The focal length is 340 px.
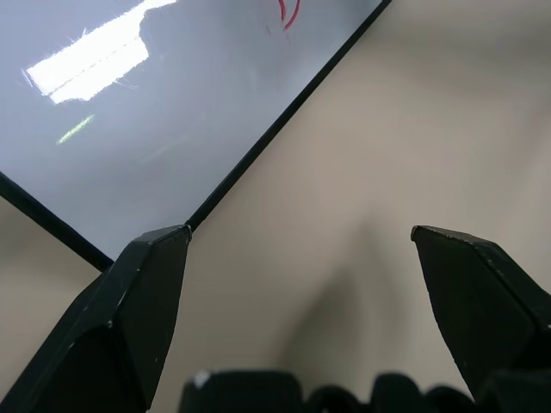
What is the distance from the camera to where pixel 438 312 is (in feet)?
0.29

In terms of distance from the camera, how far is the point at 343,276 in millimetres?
136

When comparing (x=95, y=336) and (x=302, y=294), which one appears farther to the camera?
(x=302, y=294)

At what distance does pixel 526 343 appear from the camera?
6.0 centimetres

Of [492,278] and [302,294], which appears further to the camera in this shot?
[302,294]

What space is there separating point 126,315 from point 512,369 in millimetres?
73

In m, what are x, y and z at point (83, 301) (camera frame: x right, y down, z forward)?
(-0.035, 0.017, 0.062)

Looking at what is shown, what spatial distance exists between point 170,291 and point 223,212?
0.217 ft

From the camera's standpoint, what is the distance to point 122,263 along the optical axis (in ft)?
0.23

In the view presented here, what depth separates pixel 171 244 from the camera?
0.286 ft

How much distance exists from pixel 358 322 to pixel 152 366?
78 mm

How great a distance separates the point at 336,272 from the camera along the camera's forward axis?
137 millimetres

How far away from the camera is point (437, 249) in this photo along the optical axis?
0.09 metres

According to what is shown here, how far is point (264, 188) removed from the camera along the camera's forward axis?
157 mm

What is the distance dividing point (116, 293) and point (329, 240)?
0.10 metres

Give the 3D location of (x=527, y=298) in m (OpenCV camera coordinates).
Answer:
(0.047, 0.017, 0.062)
